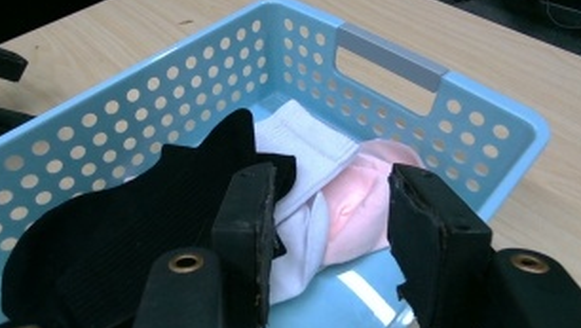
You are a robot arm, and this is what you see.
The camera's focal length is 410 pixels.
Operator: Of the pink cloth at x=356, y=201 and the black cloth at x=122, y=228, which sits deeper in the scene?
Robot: pink cloth
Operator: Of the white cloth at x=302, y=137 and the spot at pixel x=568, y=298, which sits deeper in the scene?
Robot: white cloth at x=302, y=137
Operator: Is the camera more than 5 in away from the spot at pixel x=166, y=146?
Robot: Yes.
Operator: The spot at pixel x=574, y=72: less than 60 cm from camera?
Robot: Yes.
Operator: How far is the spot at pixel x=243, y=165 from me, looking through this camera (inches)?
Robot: 9.3
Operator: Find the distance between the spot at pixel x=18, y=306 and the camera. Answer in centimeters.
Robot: 21.1
